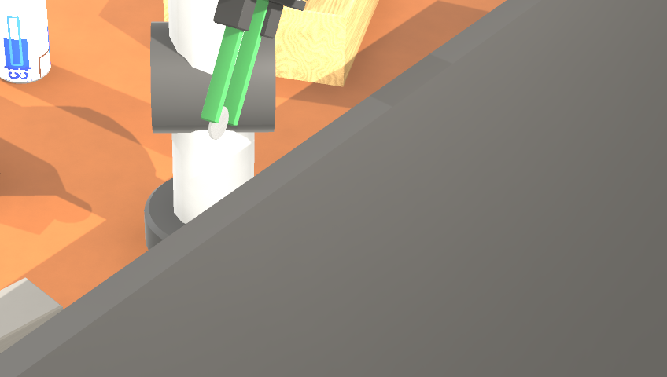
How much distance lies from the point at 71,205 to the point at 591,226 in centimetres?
47.9

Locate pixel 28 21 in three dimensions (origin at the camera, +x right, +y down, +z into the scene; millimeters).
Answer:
(-283, -155, 1491)

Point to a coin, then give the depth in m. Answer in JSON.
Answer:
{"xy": [219, 126], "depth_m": 0.913}

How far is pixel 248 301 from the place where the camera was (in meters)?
1.03

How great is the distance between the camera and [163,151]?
4.757 ft

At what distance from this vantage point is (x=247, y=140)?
1.27m

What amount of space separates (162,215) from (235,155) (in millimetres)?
94

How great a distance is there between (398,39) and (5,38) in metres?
0.39

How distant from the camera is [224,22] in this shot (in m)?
0.89

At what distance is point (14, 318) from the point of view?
1.19m

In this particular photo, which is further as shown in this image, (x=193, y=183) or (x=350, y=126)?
(x=193, y=183)

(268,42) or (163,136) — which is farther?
(163,136)

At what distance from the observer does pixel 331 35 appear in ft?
4.99

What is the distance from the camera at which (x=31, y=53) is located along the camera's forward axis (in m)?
1.51

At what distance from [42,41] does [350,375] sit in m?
0.51

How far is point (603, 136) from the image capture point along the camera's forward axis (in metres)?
1.43

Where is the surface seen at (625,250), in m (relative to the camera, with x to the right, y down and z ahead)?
(0.292, 0.062, 1.607)

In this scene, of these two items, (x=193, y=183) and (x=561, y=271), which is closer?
(x=193, y=183)
